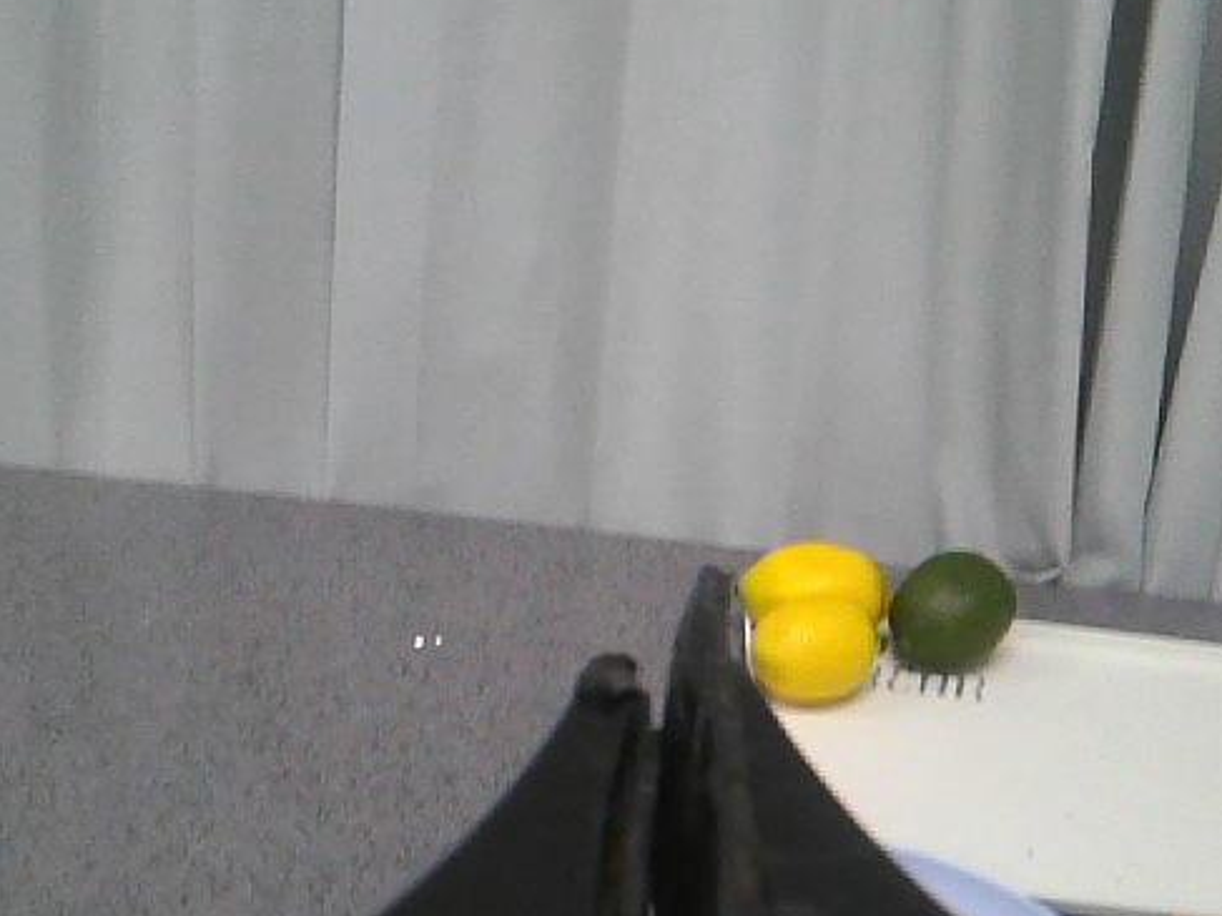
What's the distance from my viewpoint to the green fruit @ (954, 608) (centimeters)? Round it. 71 cm
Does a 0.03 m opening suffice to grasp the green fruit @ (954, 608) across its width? No
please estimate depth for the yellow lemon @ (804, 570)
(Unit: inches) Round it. 28 in
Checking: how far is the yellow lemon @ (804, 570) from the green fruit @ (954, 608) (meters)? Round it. 0.09 m
